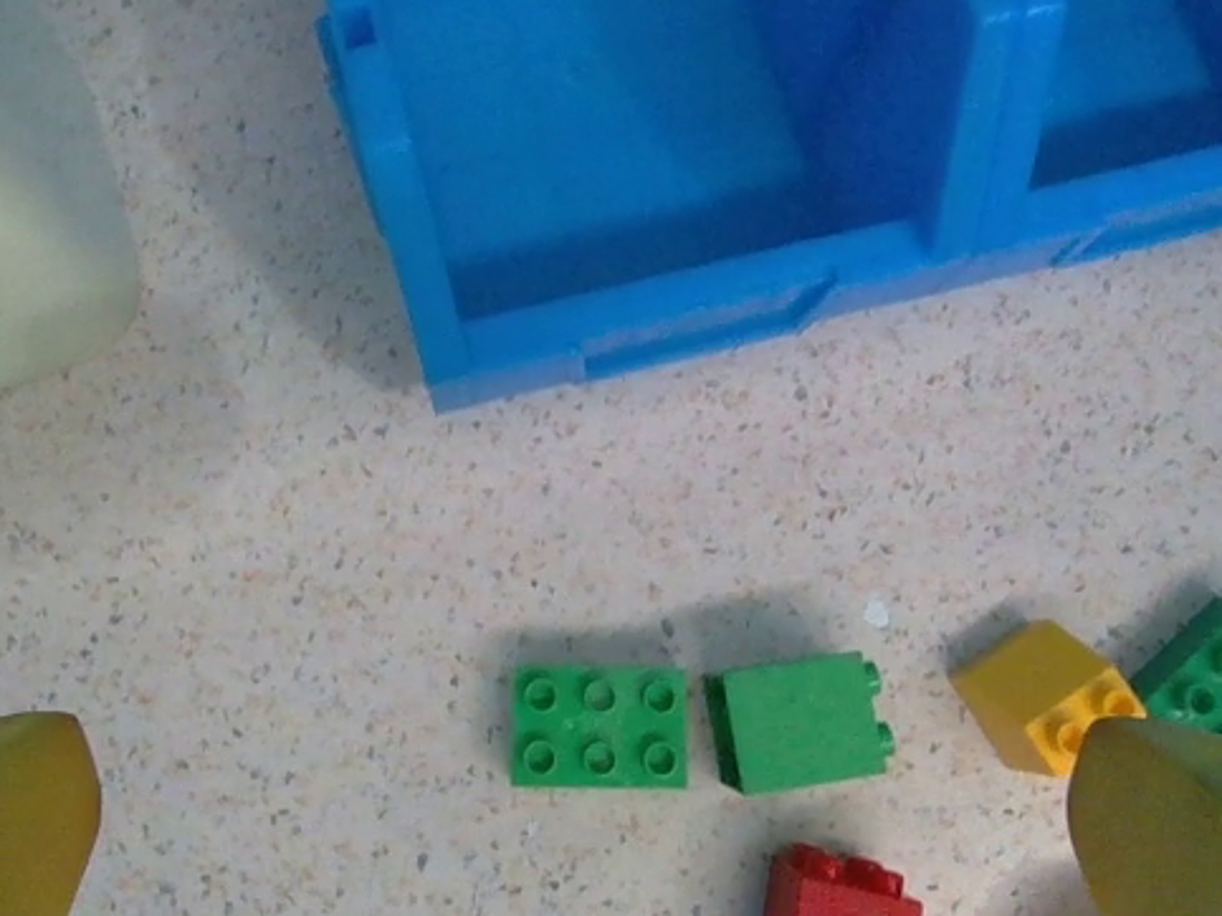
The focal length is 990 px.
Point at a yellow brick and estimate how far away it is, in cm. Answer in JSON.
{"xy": [1033, 694], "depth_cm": 26.9}
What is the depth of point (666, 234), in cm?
32.4
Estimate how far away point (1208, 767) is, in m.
0.077
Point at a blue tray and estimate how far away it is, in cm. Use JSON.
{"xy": [702, 74], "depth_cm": 33.9}
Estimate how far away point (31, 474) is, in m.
0.299
